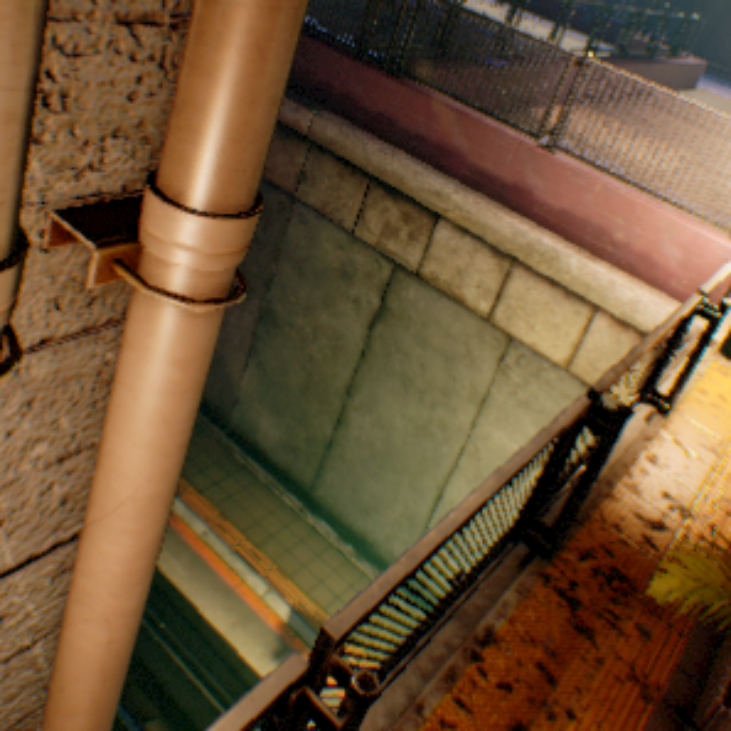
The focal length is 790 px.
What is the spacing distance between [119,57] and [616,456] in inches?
227

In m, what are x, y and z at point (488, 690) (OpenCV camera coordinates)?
(0.62, 1.58, 4.34)

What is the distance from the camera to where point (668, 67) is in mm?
21575

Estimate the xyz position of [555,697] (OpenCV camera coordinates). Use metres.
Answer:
(0.97, 1.65, 4.43)

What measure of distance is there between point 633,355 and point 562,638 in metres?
1.77

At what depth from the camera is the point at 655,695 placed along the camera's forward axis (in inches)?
183

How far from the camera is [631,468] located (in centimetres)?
629

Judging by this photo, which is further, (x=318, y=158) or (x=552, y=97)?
(x=318, y=158)

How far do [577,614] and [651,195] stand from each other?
5731 millimetres

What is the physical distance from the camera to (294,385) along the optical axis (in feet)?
43.2

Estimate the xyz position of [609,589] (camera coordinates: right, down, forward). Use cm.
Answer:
(149, 132, 518)

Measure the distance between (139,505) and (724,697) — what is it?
341 cm

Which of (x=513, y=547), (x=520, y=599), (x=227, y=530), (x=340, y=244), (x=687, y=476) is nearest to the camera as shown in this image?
(x=520, y=599)

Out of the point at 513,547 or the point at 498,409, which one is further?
the point at 498,409

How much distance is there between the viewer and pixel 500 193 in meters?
10.1

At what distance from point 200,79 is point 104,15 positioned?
0.29 meters

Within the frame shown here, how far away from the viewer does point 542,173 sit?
9.65 m

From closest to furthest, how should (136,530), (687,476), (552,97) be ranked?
1. (136,530)
2. (687,476)
3. (552,97)

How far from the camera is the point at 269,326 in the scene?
43.1ft

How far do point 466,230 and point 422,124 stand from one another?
160 centimetres

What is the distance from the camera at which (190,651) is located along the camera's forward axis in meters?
11.9

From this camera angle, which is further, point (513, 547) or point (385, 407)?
point (385, 407)

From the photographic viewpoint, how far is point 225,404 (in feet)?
47.2
